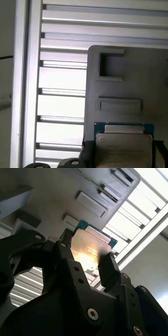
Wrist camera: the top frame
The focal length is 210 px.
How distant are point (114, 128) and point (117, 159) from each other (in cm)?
2.2

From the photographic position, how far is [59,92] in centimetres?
29.9

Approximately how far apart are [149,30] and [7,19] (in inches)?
42.23

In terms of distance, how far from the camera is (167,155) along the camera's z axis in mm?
130

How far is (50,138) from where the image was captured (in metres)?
0.30

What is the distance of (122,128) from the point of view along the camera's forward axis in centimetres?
15.7

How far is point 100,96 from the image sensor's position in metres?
0.28

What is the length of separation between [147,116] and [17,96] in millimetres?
185

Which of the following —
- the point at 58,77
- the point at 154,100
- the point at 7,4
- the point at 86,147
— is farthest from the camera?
the point at 7,4

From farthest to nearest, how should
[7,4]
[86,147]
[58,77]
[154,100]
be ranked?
[7,4] → [58,77] → [154,100] → [86,147]

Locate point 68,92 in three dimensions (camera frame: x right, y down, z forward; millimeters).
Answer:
(-22, 12, 297)

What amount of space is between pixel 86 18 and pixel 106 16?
2.8cm

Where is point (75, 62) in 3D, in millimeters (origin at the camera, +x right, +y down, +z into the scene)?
(-12, -30, 294)

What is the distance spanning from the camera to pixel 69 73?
0.29 m

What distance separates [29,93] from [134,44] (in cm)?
16.6

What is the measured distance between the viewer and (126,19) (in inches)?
11.12

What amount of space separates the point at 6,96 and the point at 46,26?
0.97 m

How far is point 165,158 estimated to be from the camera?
125 millimetres

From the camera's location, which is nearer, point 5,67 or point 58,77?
point 58,77

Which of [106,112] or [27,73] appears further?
[27,73]

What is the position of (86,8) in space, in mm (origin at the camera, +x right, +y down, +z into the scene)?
(4, -107, 290)

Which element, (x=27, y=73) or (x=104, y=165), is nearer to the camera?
(x=104, y=165)

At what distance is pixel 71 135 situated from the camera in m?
0.30
